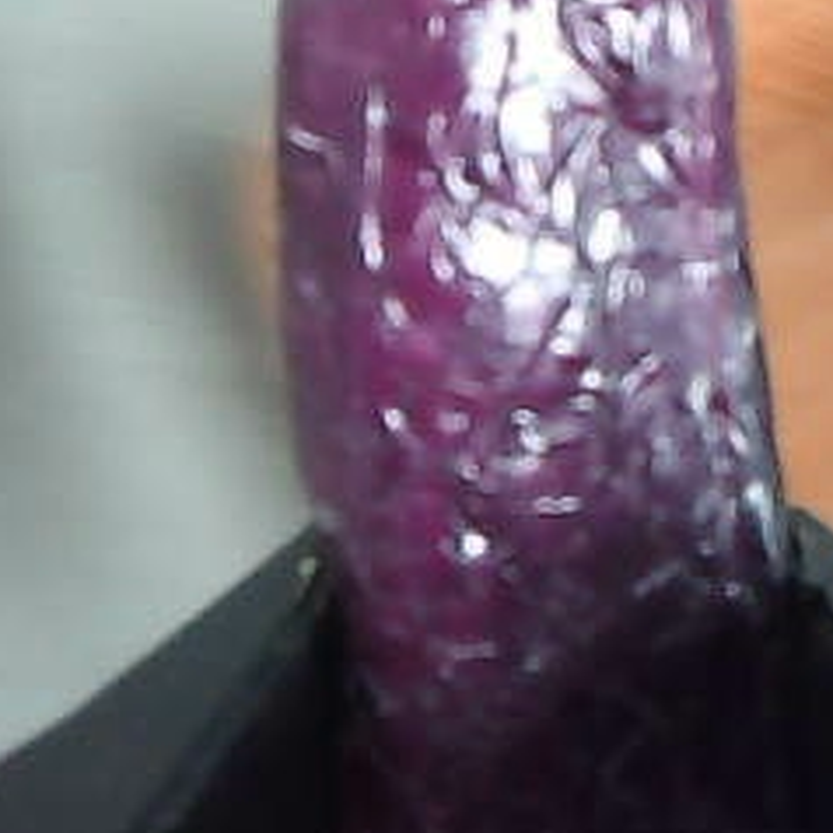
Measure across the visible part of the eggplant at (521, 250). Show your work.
Physical size ~ 3.3 cm
Opposite edges: (280, 277), (742, 227)
Apparent size = sqrt((742 - 280)**2 + (277 - 227)**2) = 465 px
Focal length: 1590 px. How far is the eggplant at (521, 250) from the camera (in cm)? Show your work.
Depth = focal length * physical size / apparent size = 1590 * 3.3 / 465 = 11.3 cm
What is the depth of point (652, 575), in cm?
10.9
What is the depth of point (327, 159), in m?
0.108
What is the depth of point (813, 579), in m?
0.115
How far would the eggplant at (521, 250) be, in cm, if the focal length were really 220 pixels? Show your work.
Depth = focal length * physical size / apparent size = 220 * 3.3 / 465 = 1.6 cm
